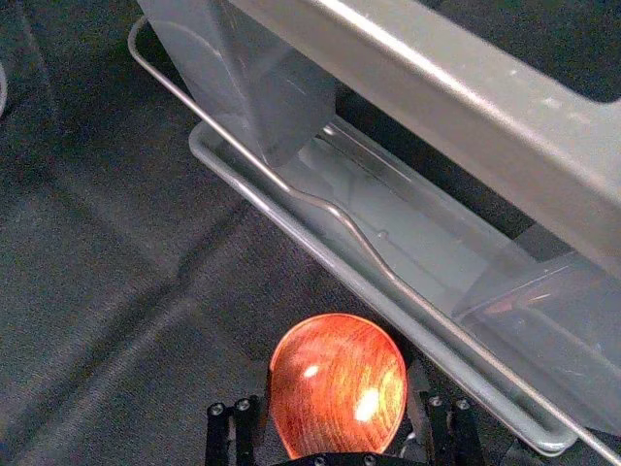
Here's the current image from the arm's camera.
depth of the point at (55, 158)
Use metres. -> 0.237
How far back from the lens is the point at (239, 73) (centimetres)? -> 11.9
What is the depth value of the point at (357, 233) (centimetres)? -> 11.0
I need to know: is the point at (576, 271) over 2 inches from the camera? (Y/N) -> Y.
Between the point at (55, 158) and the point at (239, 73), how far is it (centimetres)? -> 18.1
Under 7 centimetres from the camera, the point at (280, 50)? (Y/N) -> N.
